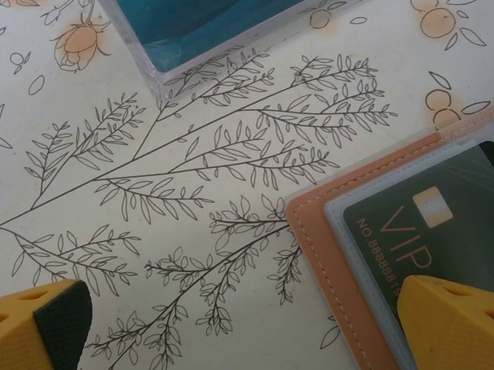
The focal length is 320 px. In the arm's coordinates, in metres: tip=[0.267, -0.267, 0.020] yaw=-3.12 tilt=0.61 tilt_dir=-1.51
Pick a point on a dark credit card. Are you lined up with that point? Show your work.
Dark credit card: at (433, 225)
Where the gripper would land, going straight down: (244, 285)
Gap right in the picture: about 0.058 m
Gap up in the picture: about 0.020 m
Picture right, in the arm's axes = (cos(yaw), sin(yaw)) = (cos(-3.12), sin(-3.12)) = (-1.000, -0.022)
Picture up, in the arm's axes = (-sin(yaw), cos(yaw)) = (0.022, -1.000)
Move = gap right * picture right + gap up * picture up = 0.058 * (-1.000, -0.022) + 0.020 * (0.022, -1.000) = (-0.058, -0.021) m
Goal = tip + move = (0.267, -0.267) + (-0.058, -0.021) = (0.209, -0.288) m
Length of the move = sqrt((-0.058)^2 + (-0.021)^2) = 0.062 m
Lined up (within 0.02 m)? 0.062 >= 0.02, so no
